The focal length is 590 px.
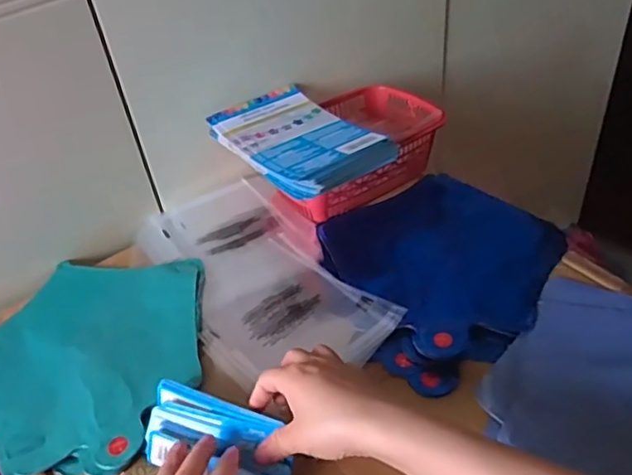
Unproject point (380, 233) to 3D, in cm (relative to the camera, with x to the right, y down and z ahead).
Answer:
(7.1, -0.5, 65.3)

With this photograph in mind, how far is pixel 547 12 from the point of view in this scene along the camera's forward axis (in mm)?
1247

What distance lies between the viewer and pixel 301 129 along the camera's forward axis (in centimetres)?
66.4

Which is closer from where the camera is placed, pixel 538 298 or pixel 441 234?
pixel 538 298

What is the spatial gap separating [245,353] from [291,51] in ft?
1.40

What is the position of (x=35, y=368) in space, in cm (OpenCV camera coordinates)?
(-26.3, 12.2, 55.0)

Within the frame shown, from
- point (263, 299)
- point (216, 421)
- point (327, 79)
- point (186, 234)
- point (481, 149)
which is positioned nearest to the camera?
point (216, 421)

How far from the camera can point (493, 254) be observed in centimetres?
59.5

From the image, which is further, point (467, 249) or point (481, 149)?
point (481, 149)

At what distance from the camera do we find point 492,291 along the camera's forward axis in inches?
21.80

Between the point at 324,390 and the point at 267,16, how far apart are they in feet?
1.68

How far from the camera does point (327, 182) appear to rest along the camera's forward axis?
58.2 centimetres

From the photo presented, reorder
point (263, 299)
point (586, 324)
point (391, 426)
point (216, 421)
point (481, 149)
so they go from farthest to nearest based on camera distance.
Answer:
point (481, 149), point (263, 299), point (586, 324), point (216, 421), point (391, 426)

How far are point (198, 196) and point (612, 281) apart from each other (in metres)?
0.48

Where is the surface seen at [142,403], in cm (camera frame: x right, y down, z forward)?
(-14.5, 13.9, 49.5)

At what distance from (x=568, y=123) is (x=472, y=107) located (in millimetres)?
226

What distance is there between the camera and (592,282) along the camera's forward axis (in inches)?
22.88

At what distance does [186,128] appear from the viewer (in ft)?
2.41

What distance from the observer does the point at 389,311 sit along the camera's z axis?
1.794ft

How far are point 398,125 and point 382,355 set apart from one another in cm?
34.5

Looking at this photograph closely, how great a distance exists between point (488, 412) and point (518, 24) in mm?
1065

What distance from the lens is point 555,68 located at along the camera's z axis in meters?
1.30

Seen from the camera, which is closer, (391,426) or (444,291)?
(391,426)
